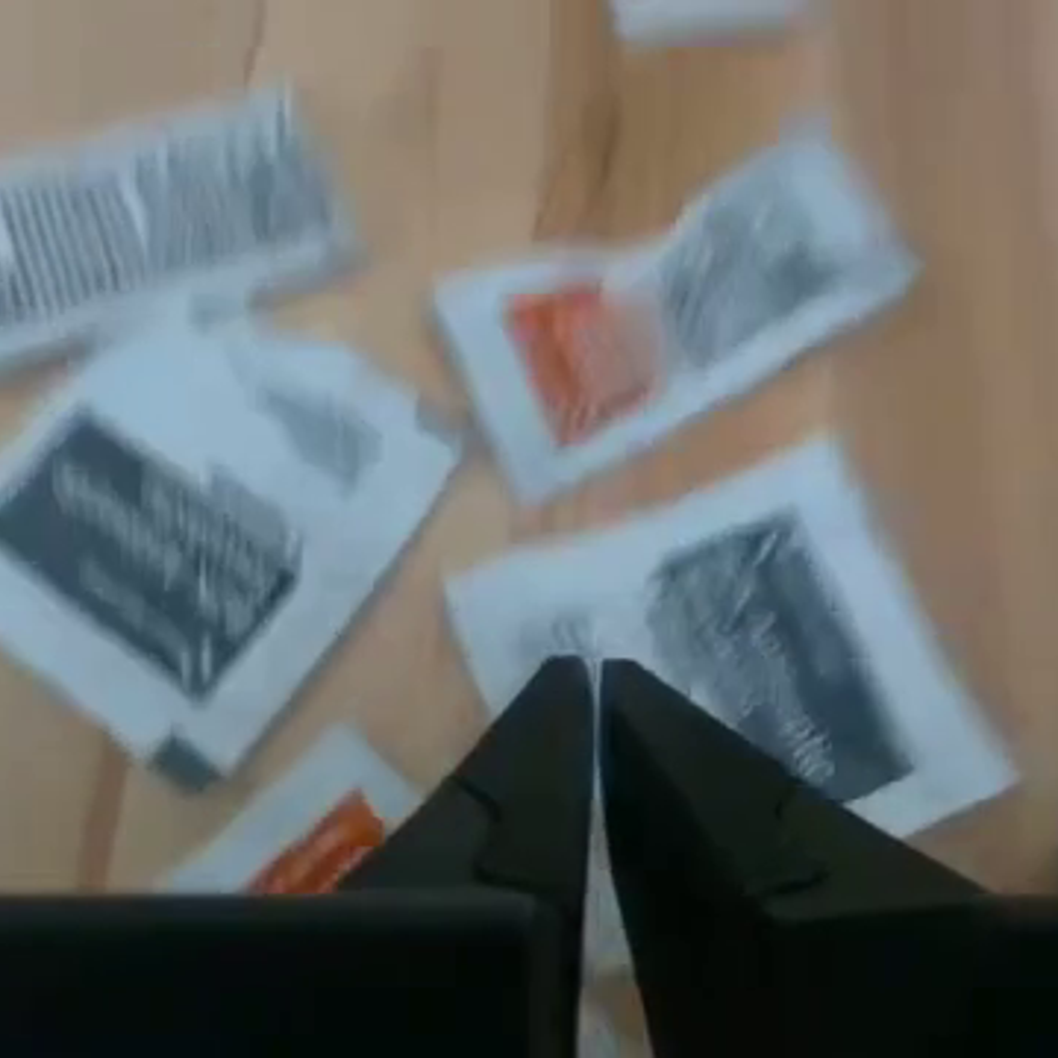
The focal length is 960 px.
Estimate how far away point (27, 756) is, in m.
0.113
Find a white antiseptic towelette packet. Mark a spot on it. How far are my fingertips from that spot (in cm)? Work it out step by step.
Where the fingertips would meet: at (596, 694), depth: about 10.9 cm
White antiseptic towelette packet: at (166, 545), depth: about 12.1 cm
Ahead = object depth - fingertip depth = 12.1 - 10.9 = 1.2 cm
Right of the fingertips: about -5.3 cm
Down from the fingertips: about -1.7 cm
Distance = sqrt(ahead^2 + right^2 + down^2) = sqrt(1.2^2 + (-5.3)^2 + (-1.7)^2) = 5.7 cm
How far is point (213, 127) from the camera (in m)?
0.137
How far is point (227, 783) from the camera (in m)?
0.114
